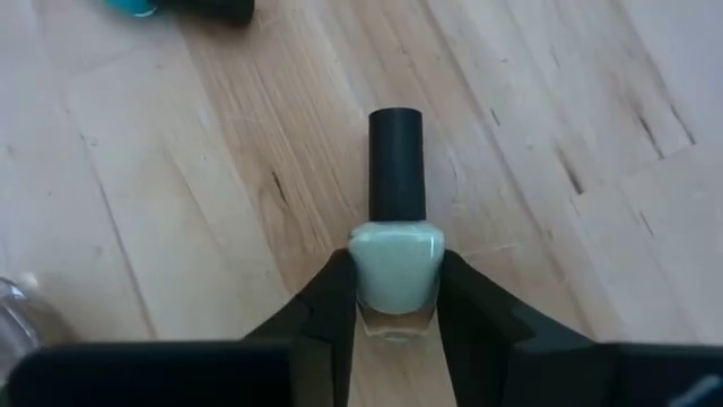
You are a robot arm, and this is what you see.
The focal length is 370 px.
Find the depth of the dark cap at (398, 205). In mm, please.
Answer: Roughly 94 millimeters.
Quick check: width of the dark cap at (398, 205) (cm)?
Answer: Roughly 1.4 centimeters.
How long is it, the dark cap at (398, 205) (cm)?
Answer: Roughly 2.9 centimeters.
